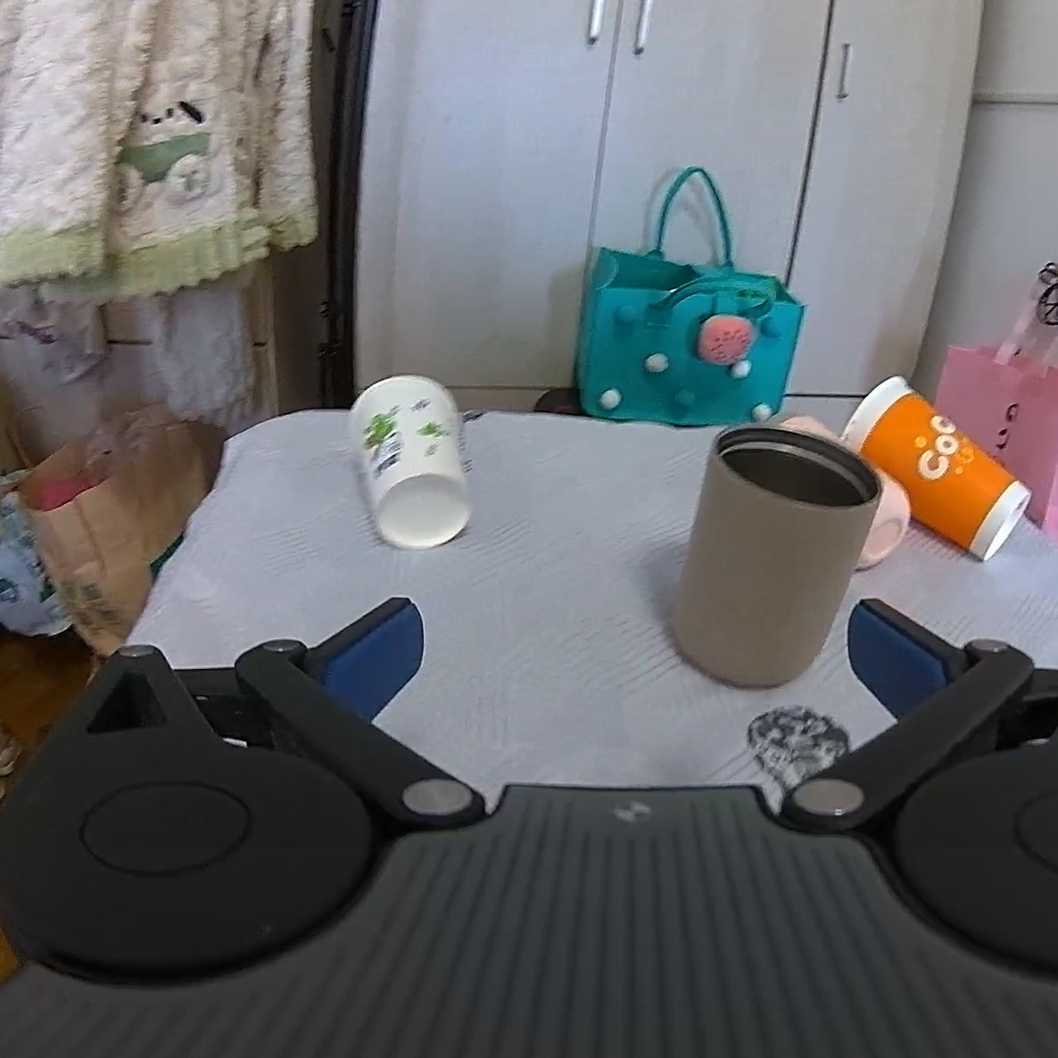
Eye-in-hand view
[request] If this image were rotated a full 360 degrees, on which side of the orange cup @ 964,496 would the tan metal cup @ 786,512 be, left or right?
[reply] left
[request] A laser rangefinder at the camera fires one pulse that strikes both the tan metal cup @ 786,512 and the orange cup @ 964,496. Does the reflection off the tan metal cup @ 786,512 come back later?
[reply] no
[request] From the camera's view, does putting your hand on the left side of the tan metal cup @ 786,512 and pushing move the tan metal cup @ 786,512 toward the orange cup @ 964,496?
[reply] yes
